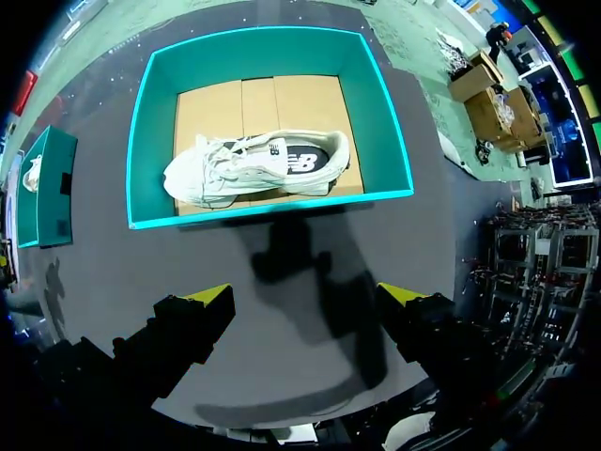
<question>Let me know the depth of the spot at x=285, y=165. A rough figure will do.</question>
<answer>about 10 in</answer>
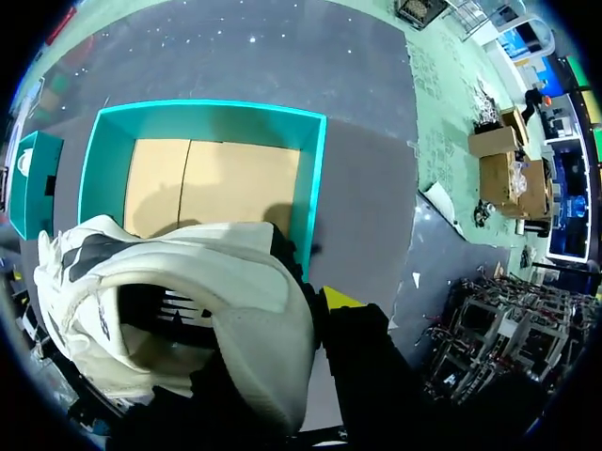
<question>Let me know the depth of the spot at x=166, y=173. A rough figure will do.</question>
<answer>about 12 in</answer>
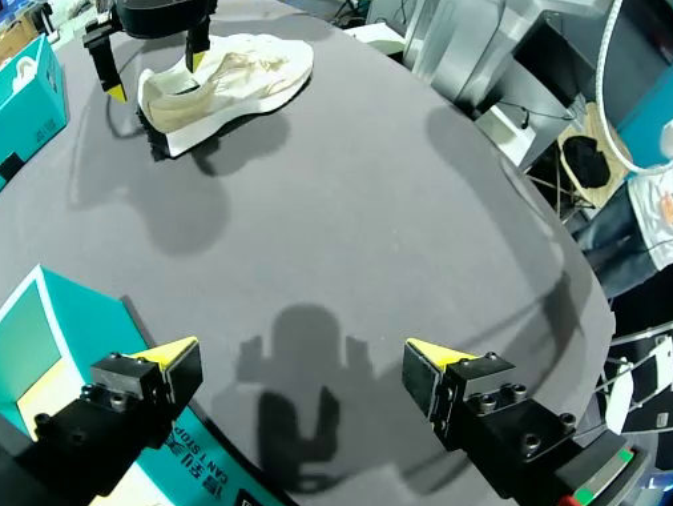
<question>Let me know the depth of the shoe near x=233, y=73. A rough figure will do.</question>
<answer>about 11 in</answer>
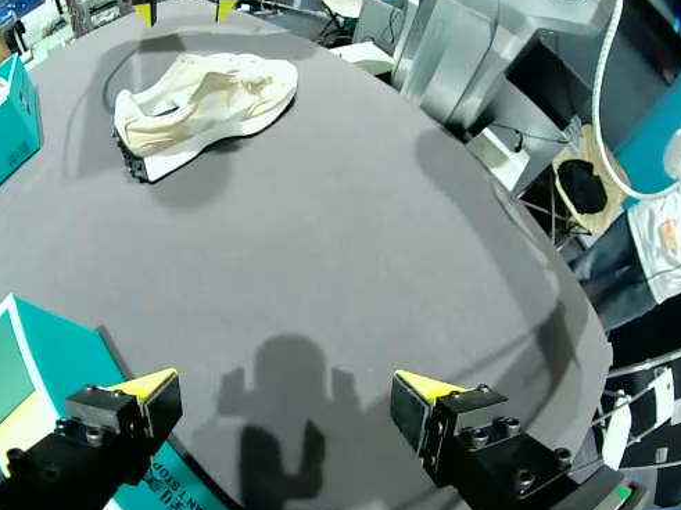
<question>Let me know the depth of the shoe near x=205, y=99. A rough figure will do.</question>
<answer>about 11 in</answer>
